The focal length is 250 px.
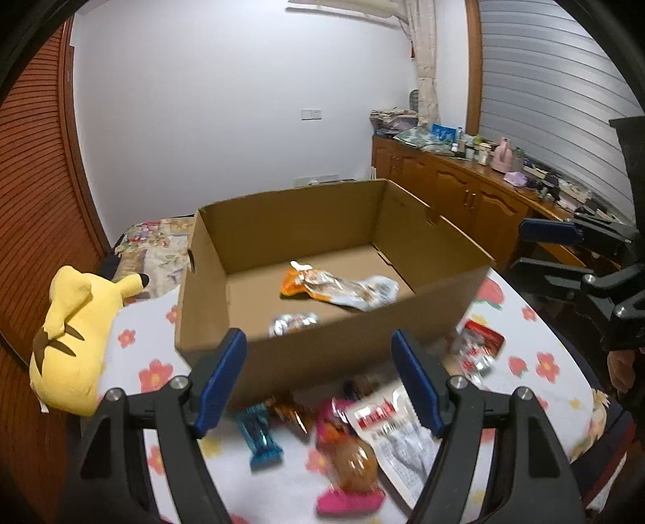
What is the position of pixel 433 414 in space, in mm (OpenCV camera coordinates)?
(37, 48, 64)

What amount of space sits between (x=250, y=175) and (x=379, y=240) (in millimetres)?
1760

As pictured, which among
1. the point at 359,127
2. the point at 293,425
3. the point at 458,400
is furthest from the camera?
the point at 359,127

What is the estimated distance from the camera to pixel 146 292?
27.91 inches

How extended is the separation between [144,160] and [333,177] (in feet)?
5.455

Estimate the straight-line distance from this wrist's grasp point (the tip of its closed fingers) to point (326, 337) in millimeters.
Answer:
52

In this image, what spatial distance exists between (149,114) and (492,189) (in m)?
2.350

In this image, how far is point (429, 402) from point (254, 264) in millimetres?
365

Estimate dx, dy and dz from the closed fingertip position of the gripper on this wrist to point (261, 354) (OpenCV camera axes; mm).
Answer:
(-43, 29, 38)

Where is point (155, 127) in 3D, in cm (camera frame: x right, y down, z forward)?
(-124.2, -105.7, 132.8)

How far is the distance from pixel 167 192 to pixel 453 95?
2458 millimetres

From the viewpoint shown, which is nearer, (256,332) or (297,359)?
(297,359)

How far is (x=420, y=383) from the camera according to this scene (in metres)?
0.079

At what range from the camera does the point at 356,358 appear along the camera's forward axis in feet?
0.740

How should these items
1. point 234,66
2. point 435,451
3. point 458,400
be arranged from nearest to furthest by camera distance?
point 458,400 < point 435,451 < point 234,66

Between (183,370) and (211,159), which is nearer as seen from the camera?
(183,370)

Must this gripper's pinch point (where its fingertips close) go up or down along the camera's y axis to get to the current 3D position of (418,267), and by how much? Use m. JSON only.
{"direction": "up", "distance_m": 0.035}

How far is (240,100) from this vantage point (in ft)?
4.893

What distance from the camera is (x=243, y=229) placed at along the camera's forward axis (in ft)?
1.176

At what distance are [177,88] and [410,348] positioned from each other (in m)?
2.063

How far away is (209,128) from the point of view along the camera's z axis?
60.35 inches

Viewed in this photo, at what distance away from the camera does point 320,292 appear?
1.153 ft

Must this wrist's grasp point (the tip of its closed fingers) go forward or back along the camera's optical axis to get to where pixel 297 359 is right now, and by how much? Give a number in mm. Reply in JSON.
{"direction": "forward", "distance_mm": 58}

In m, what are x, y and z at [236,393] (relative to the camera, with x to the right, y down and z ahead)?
(-0.079, 0.118, 0.202)

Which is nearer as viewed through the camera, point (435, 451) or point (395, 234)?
point (435, 451)

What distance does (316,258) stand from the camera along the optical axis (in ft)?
1.399

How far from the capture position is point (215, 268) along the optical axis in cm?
33.2
